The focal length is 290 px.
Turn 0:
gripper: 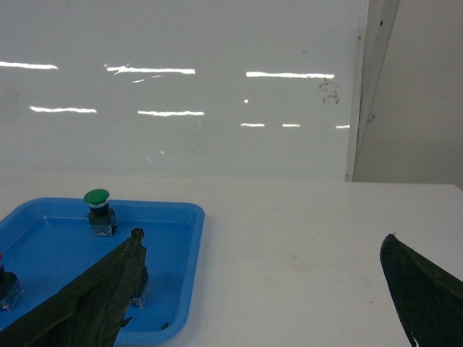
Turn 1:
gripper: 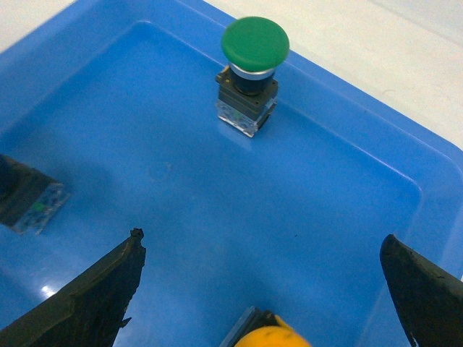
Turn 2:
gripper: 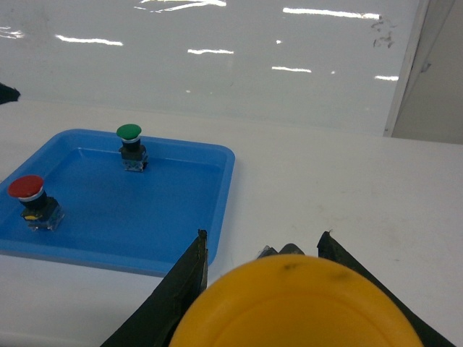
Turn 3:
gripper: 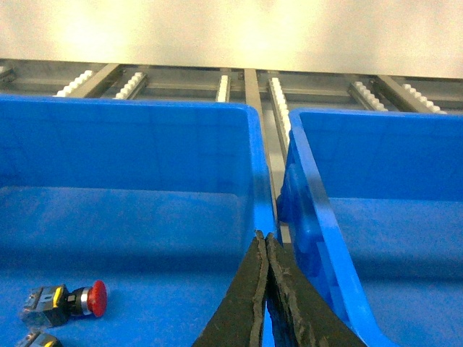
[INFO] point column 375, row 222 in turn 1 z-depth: 20.8 cm.
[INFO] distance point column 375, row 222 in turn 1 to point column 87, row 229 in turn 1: 19.8 cm.
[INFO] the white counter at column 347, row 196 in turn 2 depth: 49.7 cm.
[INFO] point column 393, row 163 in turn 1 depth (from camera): 22.3 cm.
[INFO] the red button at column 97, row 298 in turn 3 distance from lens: 31.8 cm.
